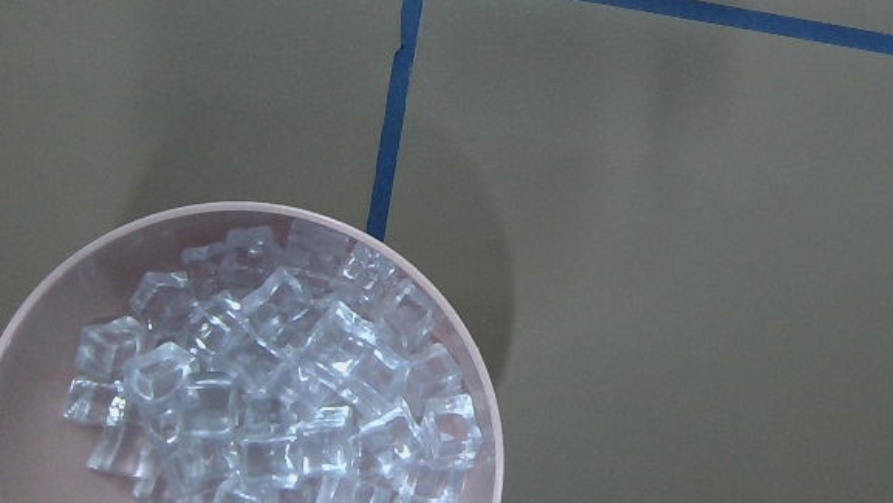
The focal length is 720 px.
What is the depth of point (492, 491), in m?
0.278
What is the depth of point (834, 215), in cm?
37.6
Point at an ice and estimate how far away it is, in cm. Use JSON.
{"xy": [109, 345], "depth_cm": 31.1}
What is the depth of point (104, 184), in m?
0.360
